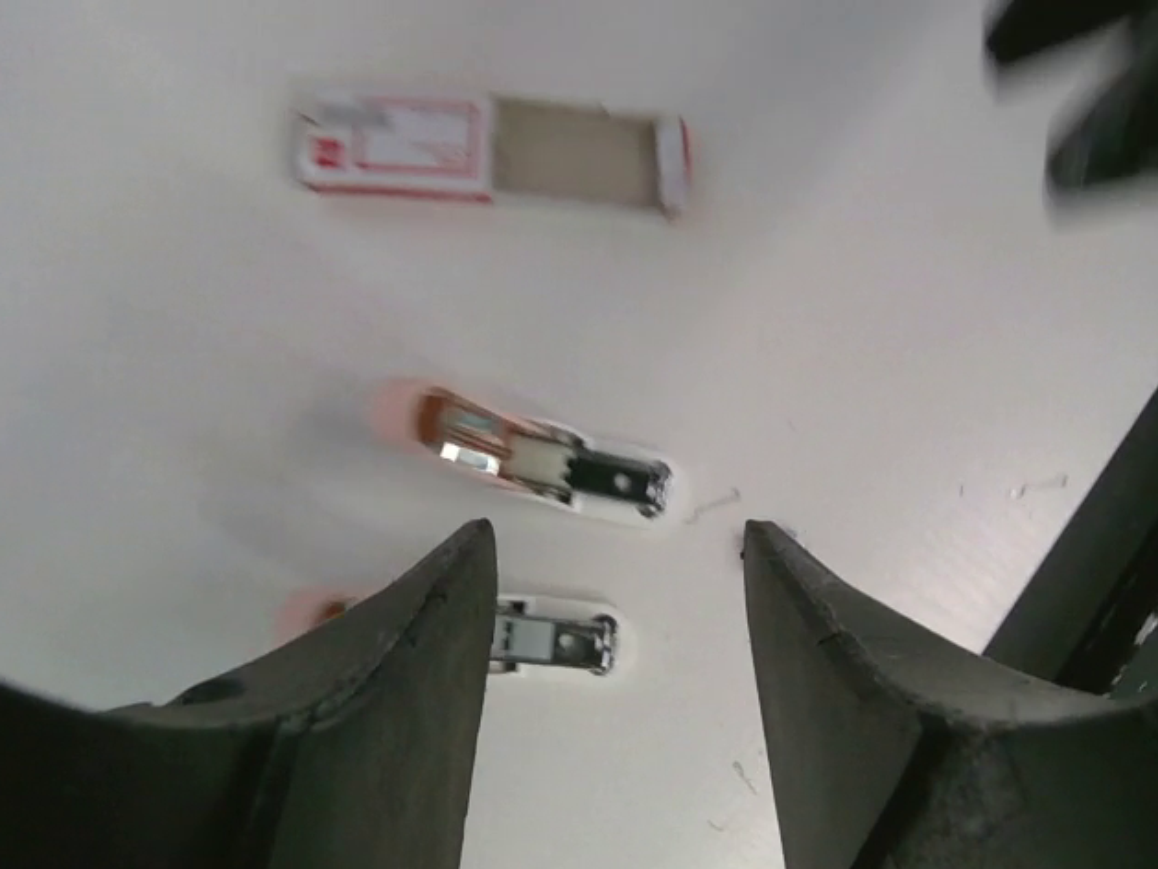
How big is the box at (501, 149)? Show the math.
Real span ≈ 14.1 cm
Endpoints: (296, 135), (689, 162)
Span in the image = √((689 − 296)² + (162 − 135)²) = 394 px
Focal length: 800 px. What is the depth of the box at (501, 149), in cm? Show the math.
Distance from the camera = focal length × real span / span in the image = 800 × 14.1 / 394 = 28.6 cm
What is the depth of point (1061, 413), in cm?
28.7
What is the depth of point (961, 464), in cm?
28.3
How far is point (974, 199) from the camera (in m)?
0.300
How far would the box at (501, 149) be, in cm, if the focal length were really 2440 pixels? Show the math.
Distance from the camera = focal length × real span / span in the image = 2440 × 14.1 / 394 = 87.3 cm
